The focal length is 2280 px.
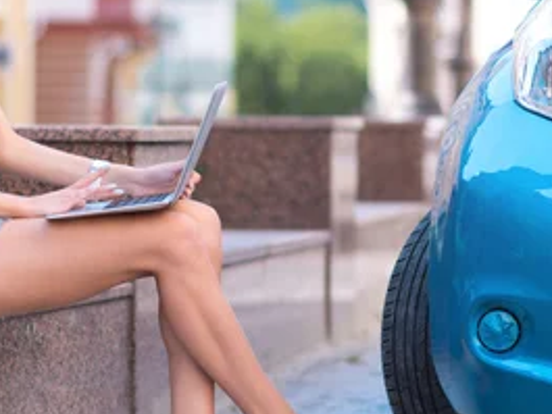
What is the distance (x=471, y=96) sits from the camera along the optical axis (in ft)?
15.4

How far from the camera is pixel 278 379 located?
24.9ft

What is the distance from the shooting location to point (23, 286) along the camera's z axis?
4690 mm

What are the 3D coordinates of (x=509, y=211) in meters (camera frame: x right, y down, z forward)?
(0.44, 0.01, 4.29)

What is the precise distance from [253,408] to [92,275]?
17.5 inches

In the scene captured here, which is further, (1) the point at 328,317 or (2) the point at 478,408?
(1) the point at 328,317

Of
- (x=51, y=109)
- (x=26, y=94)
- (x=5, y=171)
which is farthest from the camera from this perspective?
(x=51, y=109)

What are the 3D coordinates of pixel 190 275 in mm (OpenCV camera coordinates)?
(-177, 142, 4730)

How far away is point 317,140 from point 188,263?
434 cm

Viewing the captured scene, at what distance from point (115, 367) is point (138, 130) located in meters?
0.62

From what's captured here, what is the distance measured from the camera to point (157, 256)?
472 centimetres

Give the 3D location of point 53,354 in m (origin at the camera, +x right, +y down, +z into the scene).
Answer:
(-0.53, 0.35, 5.43)

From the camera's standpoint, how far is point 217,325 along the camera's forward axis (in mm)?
4755

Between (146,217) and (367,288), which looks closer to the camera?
(146,217)

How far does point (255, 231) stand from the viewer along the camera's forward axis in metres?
8.81

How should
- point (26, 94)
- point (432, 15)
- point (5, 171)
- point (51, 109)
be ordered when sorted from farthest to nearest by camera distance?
point (51, 109) > point (26, 94) > point (432, 15) > point (5, 171)

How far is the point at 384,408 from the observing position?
6.80 metres

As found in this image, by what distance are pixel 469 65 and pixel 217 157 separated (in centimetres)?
1397

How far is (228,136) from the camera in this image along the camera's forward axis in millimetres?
8951

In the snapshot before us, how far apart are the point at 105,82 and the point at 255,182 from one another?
171 ft

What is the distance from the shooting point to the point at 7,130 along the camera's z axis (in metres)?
5.11

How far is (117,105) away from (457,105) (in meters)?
58.9

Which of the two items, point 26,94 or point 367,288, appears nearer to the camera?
point 367,288
